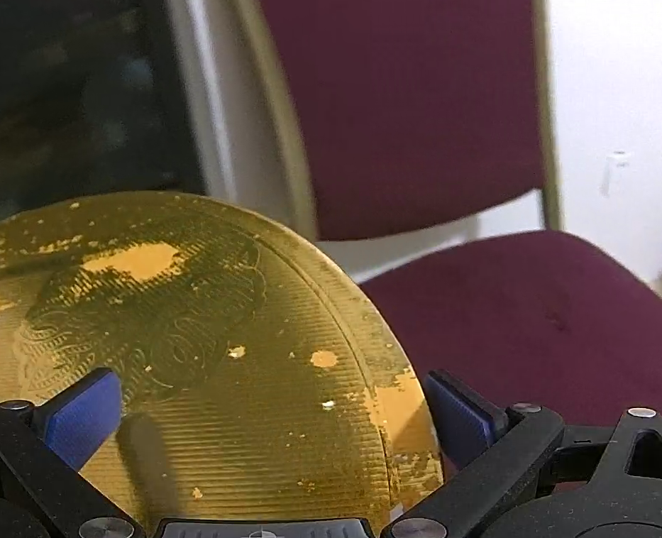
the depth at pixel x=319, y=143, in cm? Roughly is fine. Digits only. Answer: 56
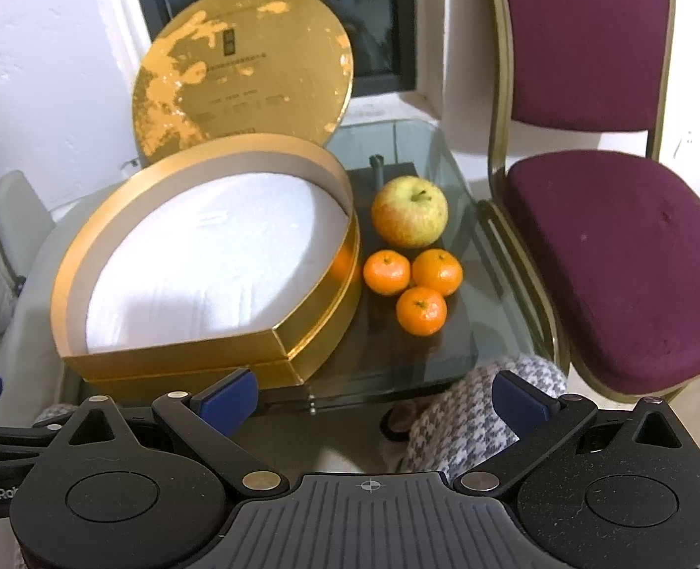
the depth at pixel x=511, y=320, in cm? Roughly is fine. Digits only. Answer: 37
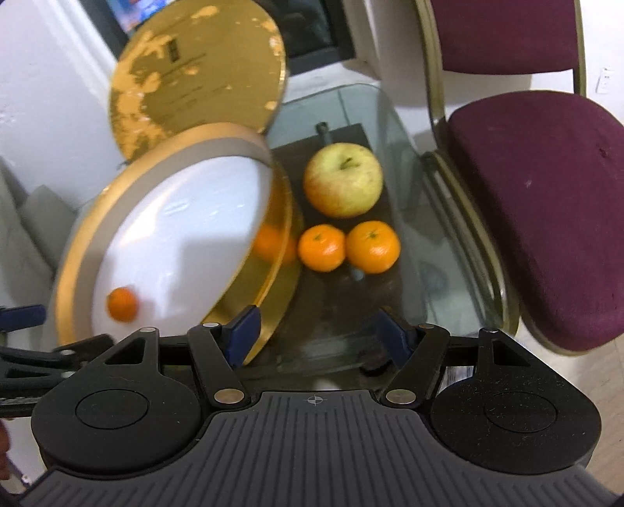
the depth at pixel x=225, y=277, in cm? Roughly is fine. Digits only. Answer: 30
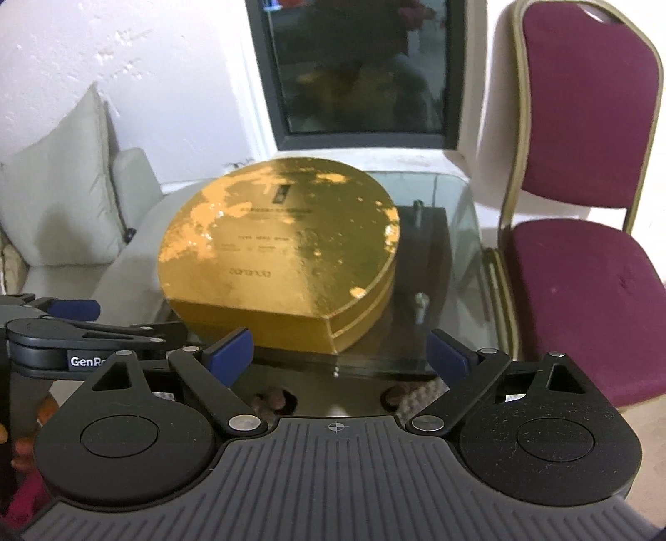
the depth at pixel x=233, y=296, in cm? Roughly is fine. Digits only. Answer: 36
